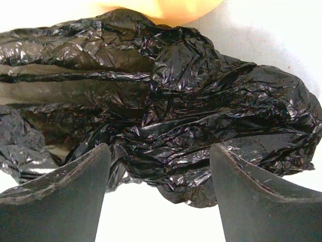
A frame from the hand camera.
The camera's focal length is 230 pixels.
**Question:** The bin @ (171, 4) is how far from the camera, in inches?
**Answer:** 10.1 inches

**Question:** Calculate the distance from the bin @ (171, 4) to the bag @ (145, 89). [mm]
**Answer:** 105 millimeters

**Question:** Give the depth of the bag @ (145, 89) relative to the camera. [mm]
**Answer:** 234 millimeters

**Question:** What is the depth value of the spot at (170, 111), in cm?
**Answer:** 22.4 centimeters

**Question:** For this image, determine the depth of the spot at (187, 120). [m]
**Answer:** 0.217 meters

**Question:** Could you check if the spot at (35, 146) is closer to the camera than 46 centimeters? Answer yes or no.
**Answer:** yes

